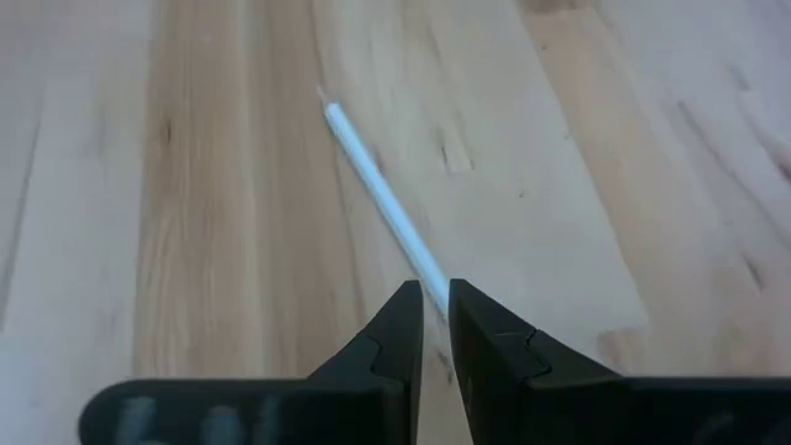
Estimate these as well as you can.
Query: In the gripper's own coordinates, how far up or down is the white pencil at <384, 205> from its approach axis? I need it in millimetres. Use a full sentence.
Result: In the tool frame, the up-or-down offset from the tool line to the white pencil at <384, 205> is 10 millimeters up.
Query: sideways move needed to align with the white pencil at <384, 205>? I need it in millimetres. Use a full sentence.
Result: Taken left-right from the claw, the white pencil at <384, 205> is located 15 millimeters to the left.
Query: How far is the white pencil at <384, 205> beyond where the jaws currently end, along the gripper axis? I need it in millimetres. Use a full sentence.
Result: Looking down the gripper's axis, the fingertips are behind the white pencil at <384, 205> by 47 millimeters.
